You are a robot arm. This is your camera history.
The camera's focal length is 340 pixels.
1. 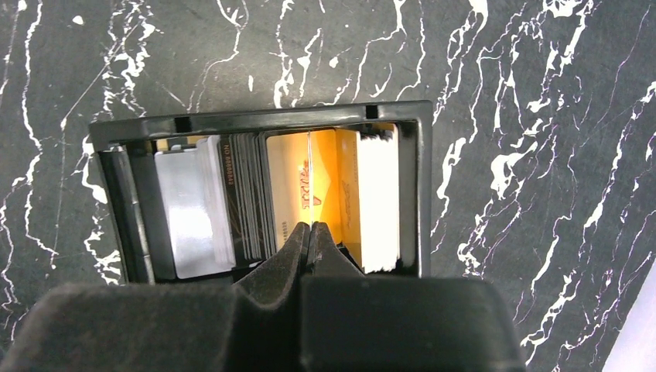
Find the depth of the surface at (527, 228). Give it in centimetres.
31.2 centimeters
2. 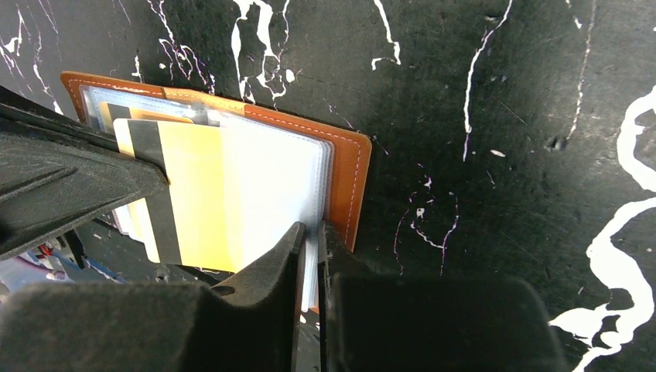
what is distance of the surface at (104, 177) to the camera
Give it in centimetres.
14.9 centimeters
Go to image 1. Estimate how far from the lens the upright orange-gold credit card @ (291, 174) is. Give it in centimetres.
22.1 centimeters
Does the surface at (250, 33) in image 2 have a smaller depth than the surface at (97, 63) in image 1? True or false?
True
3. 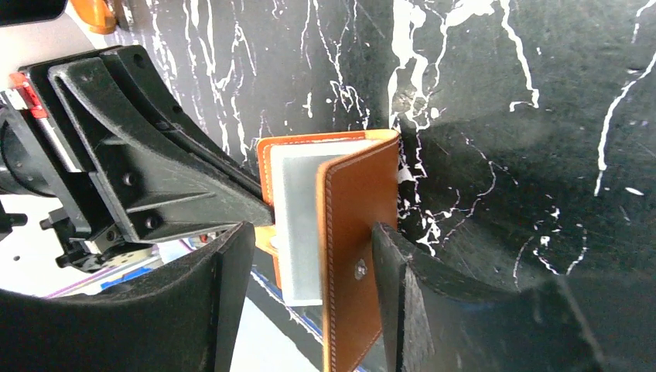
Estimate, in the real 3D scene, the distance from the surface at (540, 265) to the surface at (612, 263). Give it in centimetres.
2.6 centimeters
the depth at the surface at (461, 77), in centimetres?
14.5 centimeters
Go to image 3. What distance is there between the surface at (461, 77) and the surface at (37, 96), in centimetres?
18.7 centimeters
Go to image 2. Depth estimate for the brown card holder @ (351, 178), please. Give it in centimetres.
13.6 centimeters
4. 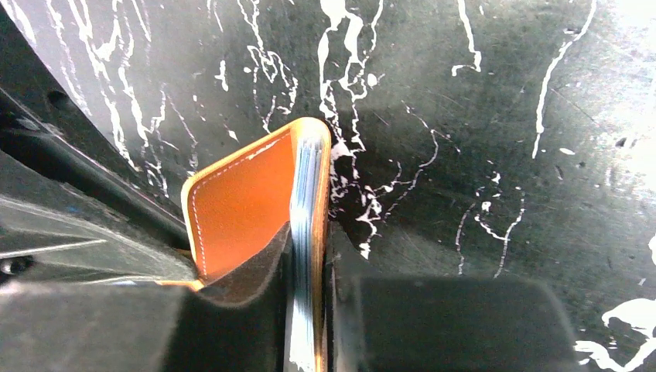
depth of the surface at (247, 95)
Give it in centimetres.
18.6 centimeters
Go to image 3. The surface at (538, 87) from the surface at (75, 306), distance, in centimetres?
14.9 centimeters
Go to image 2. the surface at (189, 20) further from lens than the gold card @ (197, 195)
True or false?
False
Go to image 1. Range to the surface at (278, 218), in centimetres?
22.2 centimeters
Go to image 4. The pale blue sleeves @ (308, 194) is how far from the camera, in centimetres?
12.1 centimeters
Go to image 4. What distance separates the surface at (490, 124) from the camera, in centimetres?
12.9 centimeters
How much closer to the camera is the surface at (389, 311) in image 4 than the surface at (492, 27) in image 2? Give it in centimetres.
6.0 centimeters
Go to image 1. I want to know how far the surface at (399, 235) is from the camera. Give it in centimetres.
21.2 centimeters
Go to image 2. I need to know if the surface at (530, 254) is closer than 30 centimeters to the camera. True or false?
True
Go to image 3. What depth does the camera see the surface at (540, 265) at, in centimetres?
14.6 centimeters
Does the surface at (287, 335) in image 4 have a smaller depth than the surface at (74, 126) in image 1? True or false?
True
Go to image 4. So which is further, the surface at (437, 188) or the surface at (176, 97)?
The surface at (176, 97)
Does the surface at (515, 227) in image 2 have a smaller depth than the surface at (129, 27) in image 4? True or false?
True
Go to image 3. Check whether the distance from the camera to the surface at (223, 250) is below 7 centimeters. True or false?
False
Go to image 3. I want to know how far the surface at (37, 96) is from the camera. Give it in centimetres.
14.7 centimeters
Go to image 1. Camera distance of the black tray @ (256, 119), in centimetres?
15.6 centimeters
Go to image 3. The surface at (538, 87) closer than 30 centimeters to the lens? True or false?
True
